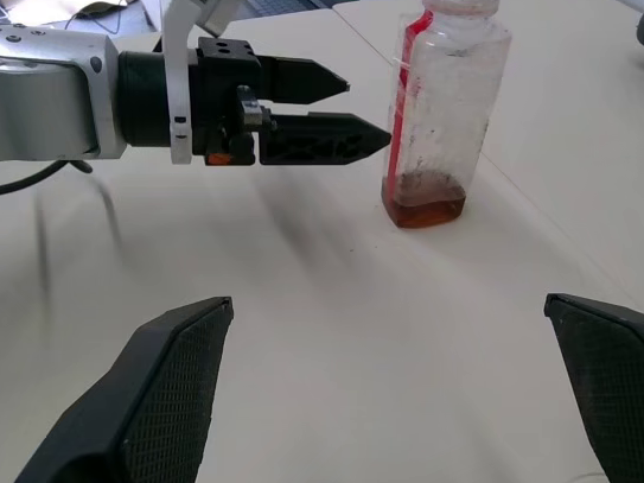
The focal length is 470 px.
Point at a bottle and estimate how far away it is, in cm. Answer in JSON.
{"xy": [453, 48], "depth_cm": 26.3}
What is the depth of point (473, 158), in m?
0.328
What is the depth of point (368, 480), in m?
0.229
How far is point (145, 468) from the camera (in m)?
0.062
